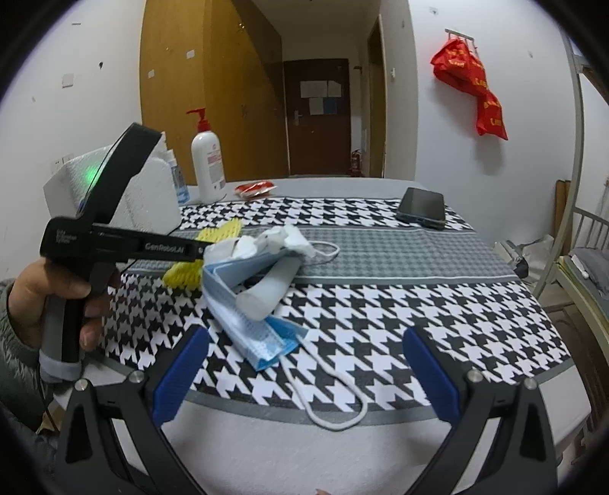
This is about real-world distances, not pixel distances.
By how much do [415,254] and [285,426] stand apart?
218 mm

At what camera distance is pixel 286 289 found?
19.6 centimetres

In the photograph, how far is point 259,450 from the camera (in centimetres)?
9.2

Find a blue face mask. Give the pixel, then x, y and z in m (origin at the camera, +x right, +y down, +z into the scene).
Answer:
[251, 335], at (-0.035, 0.050, 0.144)

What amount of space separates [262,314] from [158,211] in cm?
27.4

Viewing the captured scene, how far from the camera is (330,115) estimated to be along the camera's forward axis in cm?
324.3

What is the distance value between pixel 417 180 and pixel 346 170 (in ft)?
9.002

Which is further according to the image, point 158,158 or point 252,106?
point 252,106

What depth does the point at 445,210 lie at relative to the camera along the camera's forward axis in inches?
14.00

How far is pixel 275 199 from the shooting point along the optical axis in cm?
41.9

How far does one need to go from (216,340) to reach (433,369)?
14.5 centimetres

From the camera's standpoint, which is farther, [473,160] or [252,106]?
[252,106]

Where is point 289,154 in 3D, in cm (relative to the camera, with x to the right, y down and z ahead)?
(-27.0, -178.1, 368.6)

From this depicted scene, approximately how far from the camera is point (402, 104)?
121.1 cm

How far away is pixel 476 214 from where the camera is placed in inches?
47.94

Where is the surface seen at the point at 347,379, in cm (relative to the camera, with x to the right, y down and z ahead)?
(2.6, 7.3, 12.6)

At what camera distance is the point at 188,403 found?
0.113 metres

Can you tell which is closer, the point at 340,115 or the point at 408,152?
the point at 408,152
